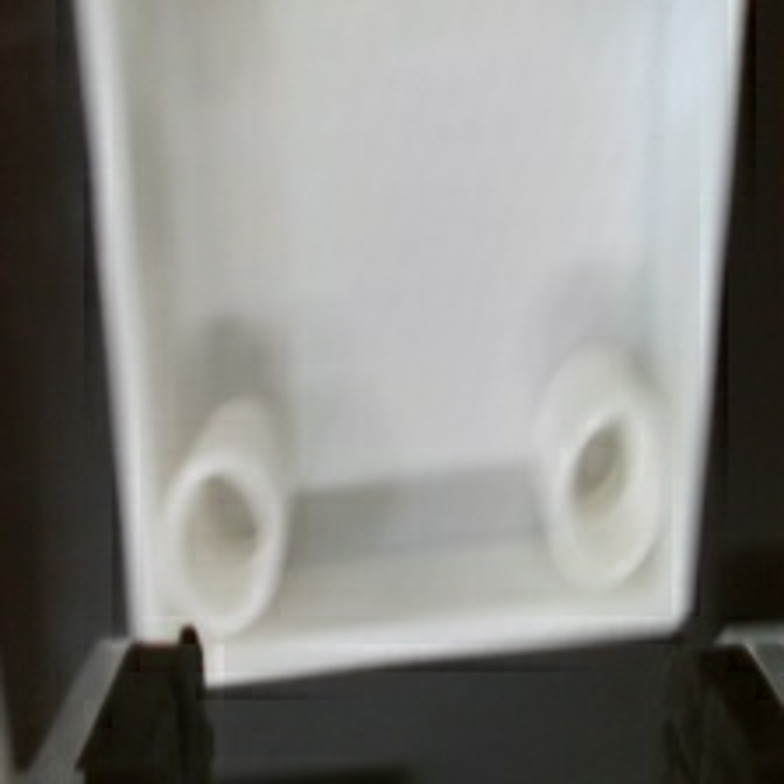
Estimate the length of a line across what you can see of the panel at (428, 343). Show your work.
True size: about 19.8 cm
Edge pixels: (110, 343), (712, 343)
Size in pixels = 712 - 110 = 602 px
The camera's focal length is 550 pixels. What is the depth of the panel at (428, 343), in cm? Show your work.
Distance from the camera = focal length * true size / size in pixels = 550 * 19.8 / 602 = 18.1 cm
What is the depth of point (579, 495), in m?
0.199
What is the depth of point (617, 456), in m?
0.198
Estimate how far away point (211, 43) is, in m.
0.167
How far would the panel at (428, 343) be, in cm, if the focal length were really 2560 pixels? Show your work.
Distance from the camera = focal length * true size / size in pixels = 2560 * 19.8 / 602 = 84.2 cm
